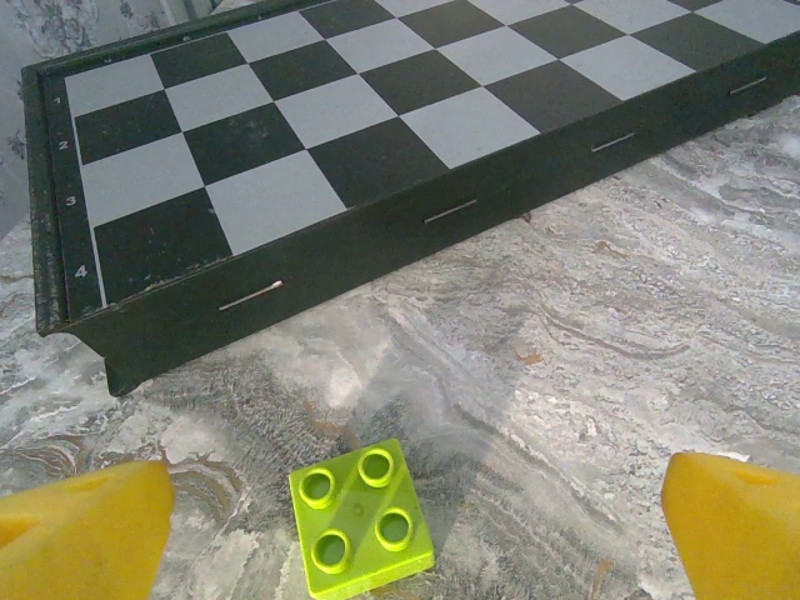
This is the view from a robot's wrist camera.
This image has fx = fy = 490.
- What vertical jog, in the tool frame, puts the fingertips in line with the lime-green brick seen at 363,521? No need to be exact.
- 3 centimeters down.
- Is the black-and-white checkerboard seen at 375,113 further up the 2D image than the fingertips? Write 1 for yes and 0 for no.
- 1.
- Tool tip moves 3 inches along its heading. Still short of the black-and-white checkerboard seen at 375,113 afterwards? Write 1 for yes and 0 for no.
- 1
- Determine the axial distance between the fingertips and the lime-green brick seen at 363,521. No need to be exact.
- 2 centimeters.
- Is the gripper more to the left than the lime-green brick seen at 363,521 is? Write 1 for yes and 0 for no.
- 0
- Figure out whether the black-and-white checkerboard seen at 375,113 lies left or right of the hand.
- Left.
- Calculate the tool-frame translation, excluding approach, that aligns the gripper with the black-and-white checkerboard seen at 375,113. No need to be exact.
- 2 centimeters to the left and 5 centimeters up.
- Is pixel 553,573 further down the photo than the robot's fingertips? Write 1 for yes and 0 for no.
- 1.
